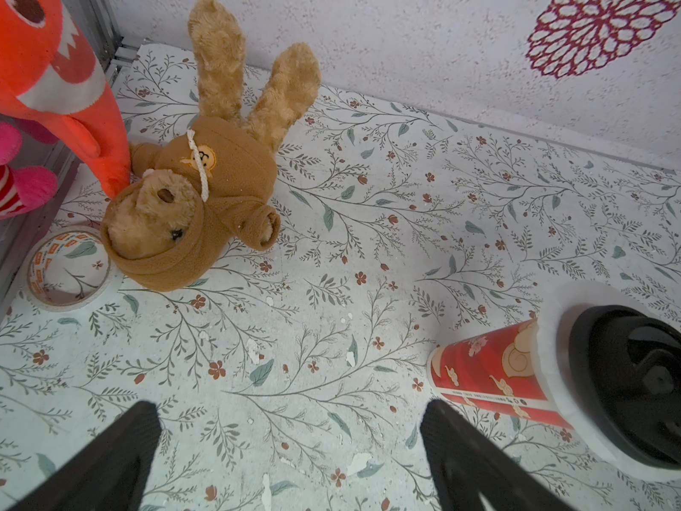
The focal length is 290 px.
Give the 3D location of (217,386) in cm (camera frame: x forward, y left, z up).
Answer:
(28.8, 13.2, -13.0)

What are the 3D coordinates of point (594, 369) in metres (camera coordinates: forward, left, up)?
(0.202, -0.153, -0.066)

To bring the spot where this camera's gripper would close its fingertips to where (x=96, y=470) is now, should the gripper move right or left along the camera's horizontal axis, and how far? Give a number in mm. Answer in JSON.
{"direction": "left", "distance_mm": 40}

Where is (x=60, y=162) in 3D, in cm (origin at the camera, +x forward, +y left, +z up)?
(31.2, 35.6, 11.1)

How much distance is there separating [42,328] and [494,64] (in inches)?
27.69

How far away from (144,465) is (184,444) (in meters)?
0.240

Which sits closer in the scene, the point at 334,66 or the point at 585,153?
the point at 334,66

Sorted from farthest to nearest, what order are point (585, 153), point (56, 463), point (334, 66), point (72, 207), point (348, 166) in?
point (585, 153) → point (334, 66) → point (348, 166) → point (72, 207) → point (56, 463)

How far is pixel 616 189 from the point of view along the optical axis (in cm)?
57.4

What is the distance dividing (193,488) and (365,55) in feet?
1.932

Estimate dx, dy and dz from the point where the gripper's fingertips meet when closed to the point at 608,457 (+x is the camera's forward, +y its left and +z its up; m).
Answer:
(0.099, -0.168, -0.061)

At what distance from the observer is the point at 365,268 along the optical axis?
386 mm

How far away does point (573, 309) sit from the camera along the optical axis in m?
0.228

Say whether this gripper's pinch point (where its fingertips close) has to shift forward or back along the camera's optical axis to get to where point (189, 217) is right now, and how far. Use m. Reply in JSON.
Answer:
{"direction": "forward", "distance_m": 0.155}

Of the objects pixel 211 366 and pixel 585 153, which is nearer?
pixel 211 366

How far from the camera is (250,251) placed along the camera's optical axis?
1.142 feet

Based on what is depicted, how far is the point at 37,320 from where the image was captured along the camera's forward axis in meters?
0.256

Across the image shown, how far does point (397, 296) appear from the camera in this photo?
38.5cm

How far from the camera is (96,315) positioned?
0.274 meters

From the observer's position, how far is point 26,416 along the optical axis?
23.0 centimetres

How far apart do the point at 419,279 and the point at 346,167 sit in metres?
0.186

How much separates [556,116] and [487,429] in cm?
52.9

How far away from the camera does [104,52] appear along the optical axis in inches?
15.74

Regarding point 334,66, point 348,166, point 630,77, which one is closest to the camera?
point 348,166

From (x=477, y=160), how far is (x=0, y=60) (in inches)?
22.46

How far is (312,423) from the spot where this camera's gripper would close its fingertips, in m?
0.242

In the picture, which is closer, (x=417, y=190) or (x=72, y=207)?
(x=72, y=207)
